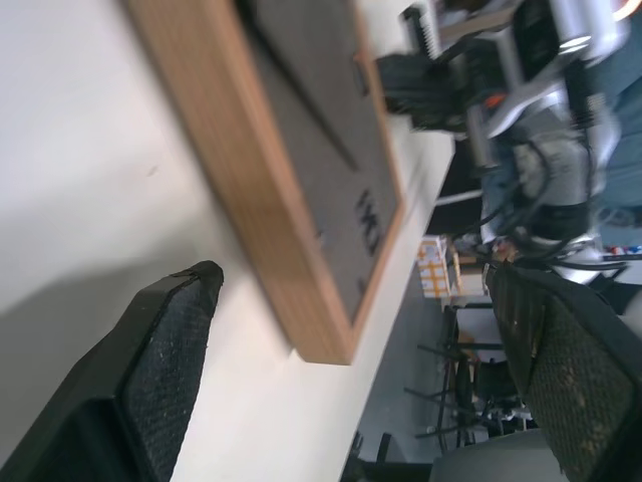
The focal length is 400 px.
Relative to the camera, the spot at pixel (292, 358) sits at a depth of 15.3 cm.
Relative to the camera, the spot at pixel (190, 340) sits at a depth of 8.1 cm.
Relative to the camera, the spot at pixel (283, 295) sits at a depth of 13.0 cm.
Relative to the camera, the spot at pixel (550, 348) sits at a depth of 7.3 cm.
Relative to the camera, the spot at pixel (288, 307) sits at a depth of 13.3 cm.
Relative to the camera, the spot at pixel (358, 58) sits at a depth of 18.6 cm.
